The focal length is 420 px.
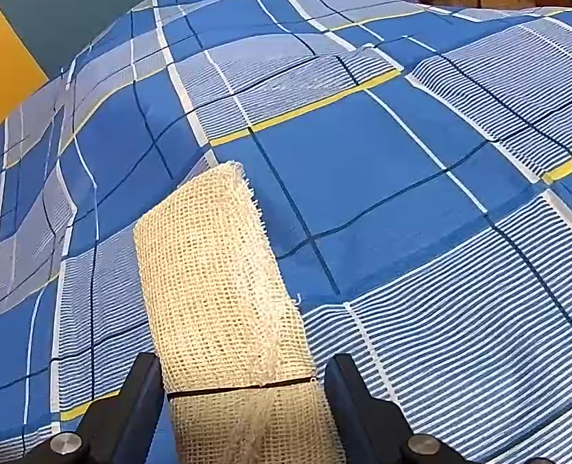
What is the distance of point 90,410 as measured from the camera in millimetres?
82

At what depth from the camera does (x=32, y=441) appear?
231 millimetres

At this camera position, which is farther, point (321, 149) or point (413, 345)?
point (321, 149)

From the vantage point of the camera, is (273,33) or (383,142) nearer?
(383,142)

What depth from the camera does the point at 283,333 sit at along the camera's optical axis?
0.360ft

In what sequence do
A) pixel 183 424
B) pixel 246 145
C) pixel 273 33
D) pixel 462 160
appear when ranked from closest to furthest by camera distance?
pixel 183 424
pixel 462 160
pixel 246 145
pixel 273 33

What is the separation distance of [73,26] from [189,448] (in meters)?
0.780

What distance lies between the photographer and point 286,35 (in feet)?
1.321

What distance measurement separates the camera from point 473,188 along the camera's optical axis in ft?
0.764

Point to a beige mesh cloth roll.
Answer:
[225,306]

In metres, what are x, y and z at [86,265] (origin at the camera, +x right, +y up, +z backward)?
(-0.168, -0.028, -0.328)

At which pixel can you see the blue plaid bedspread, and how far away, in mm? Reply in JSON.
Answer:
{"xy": [493, 197], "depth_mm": 224}

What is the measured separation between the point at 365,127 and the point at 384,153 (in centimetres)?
2.9

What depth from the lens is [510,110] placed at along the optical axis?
258mm

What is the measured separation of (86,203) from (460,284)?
0.344 meters

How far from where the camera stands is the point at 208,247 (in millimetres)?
118

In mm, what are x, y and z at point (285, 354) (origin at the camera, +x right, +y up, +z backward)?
(0, -32, -107)

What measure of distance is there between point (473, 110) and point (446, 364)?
0.182 meters

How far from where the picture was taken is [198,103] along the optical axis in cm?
33.9
